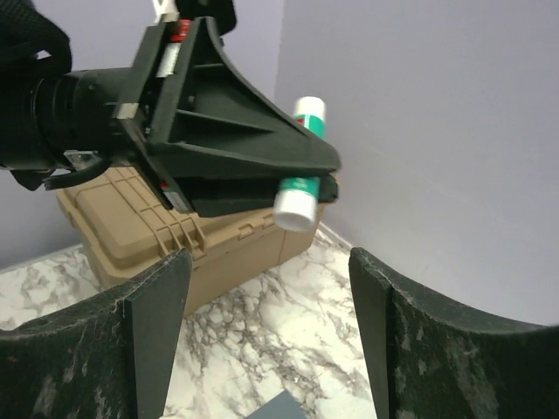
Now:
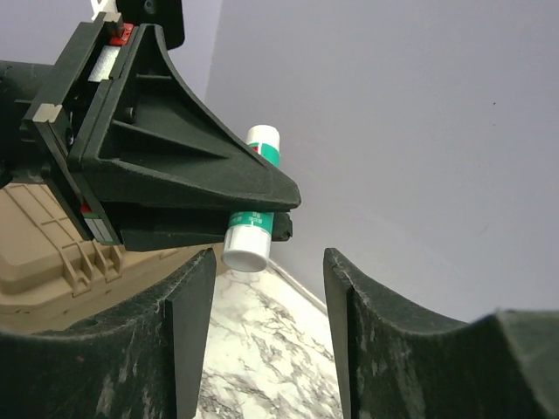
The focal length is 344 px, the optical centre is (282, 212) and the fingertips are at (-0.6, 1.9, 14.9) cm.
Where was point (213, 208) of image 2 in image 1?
[263, 177]
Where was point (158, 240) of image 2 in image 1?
[222, 207]
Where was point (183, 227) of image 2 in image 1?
[241, 194]
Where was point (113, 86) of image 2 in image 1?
[176, 79]
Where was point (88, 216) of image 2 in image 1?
[166, 190]
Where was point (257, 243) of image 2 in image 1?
[302, 205]
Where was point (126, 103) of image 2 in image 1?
[187, 93]
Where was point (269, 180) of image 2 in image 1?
[310, 148]
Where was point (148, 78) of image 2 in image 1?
[204, 68]
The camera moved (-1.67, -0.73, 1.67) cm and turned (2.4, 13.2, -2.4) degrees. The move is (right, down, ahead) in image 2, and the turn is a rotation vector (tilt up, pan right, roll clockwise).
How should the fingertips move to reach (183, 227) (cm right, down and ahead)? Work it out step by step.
Same point in image 1: (241, 194)
Lens distortion: small
Without the rotation = (241, 194) rotated by (-2.4, -13.2, 2.4) degrees = (158, 204)
Parallax in x = 158 - 183 = -25 px
Pixels from centre = 158 - 282 = -124 px
Depth = (focal length * move right - pixels from centre * move ahead) / parallax = (344 * (-1.67) - (-124) * 1.67) / (-25) = (-574.48 - (-207.08)) / (-25) = -367.4 / (-25) = 14.7 cm
Right of the camera = (x - centre x) * depth / focal length = (183 - 282) * 14.7 / 344 = -4.2 cm
Down from the camera = (y - centre y) * depth / focal length = (227 - 212) * 14.7 / 344 = 0.6 cm
From the fingertips = (right, down, depth) - fingertips = (-4.2, 0.6, 14.7) - (-0.6, 1.9, 14.9) = (-3.6, -1.3, -0.2) cm
Would the fingertips close on that exact spot? maybe
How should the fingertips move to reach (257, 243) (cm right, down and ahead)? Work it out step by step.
Same point in image 1: (302, 205)
Lens distortion: small
Without the rotation = (302, 205) rotated by (-2.4, -13.2, 2.4) degrees = (222, 219)
Parallax in x = 222 - 257 = -35 px
Pixels from centre = 222 - 282 = -60 px
Depth = (focal length * move right - pixels from centre * move ahead) / parallax = (344 * (-1.67) - (-60) * 1.67) / (-35) = (-574.48 - (-100.2)) / (-35) = -474.28 / (-35) = 13.6 cm
Right of the camera = (x - centre x) * depth / focal length = (257 - 282) * 13.6 / 344 = -1.0 cm
Down from the camera = (y - centre y) * depth / focal length = (243 - 212) * 13.6 / 344 = 1.2 cm
From the fingertips = (right, down, depth) - fingertips = (-1.0, 1.2, 13.6) - (-0.6, 1.9, 14.9) = (-0.4, -0.7, -1.3) cm
Would the fingertips close on that exact spot? maybe
